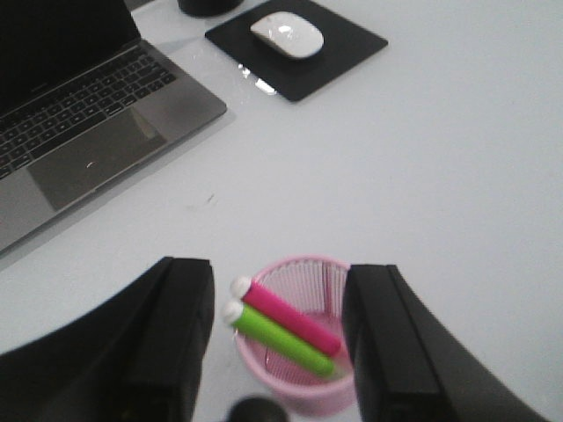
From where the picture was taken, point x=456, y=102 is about 48.5 cm away.
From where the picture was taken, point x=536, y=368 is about 31.9 cm away.
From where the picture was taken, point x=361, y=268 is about 10.9 cm away.
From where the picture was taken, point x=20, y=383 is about 6.4 cm away.
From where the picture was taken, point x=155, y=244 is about 41.8 cm away.
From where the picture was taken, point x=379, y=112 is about 49.0 cm away.
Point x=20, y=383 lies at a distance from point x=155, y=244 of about 36.5 cm.
